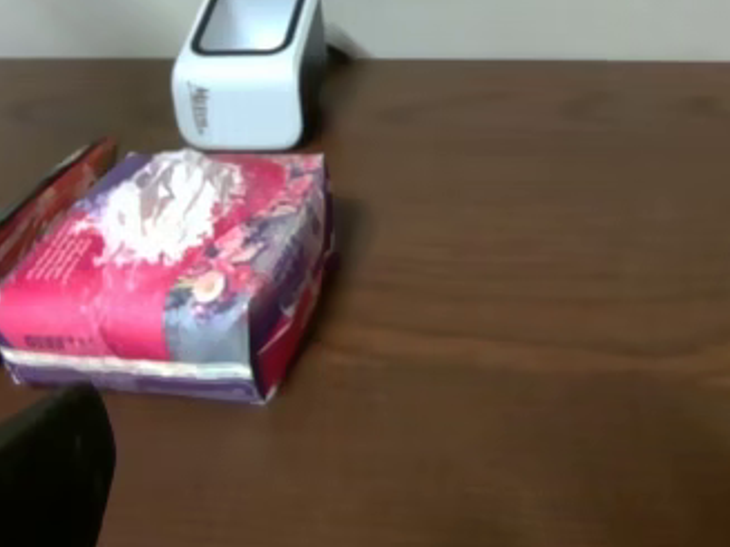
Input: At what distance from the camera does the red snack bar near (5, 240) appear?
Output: 36.8 cm.
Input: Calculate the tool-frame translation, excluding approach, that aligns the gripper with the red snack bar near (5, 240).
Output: Left by 23.3 cm; down by 11.5 cm.
